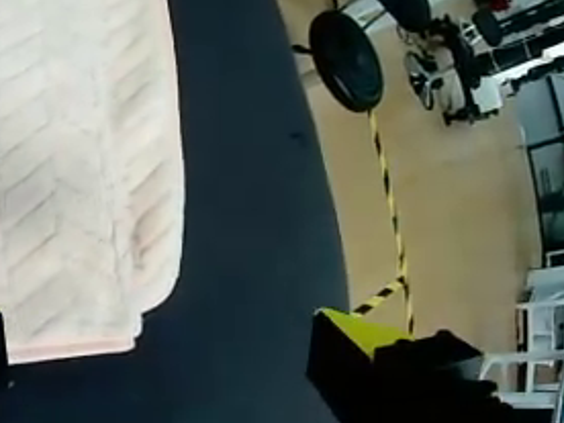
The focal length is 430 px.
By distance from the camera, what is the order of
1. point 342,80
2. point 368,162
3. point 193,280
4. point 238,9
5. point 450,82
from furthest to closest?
point 450,82 → point 368,162 → point 342,80 → point 238,9 → point 193,280

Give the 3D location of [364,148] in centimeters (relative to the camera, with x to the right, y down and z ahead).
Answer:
(35.1, -25.3, 176.5)

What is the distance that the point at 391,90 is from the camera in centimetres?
201.6

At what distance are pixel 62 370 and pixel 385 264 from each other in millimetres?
1689

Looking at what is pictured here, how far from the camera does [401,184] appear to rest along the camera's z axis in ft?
6.39

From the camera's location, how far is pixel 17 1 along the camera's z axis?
0.17 m

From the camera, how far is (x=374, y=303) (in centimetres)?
170.6

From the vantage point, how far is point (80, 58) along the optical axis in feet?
0.66

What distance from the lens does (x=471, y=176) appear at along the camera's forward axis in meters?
2.64

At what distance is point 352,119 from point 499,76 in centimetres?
127.1

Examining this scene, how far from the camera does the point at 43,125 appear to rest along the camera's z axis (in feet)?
0.59

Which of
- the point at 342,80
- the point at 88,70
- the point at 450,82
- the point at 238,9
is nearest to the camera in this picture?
the point at 88,70

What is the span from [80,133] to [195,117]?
87 millimetres

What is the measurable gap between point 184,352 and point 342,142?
148.7 cm

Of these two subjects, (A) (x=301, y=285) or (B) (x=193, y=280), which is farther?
(A) (x=301, y=285)

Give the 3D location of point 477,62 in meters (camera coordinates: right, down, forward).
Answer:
(1.192, -0.807, 2.236)

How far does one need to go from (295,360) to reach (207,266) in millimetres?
106

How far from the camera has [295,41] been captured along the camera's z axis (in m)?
1.51

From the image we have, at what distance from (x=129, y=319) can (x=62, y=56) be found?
142 millimetres

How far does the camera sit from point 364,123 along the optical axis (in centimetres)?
179.6

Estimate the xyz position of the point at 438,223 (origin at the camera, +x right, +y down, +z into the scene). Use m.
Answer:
(0.840, 0.077, 2.191)

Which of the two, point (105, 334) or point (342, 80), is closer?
point (105, 334)

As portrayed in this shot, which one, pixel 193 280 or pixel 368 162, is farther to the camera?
pixel 368 162
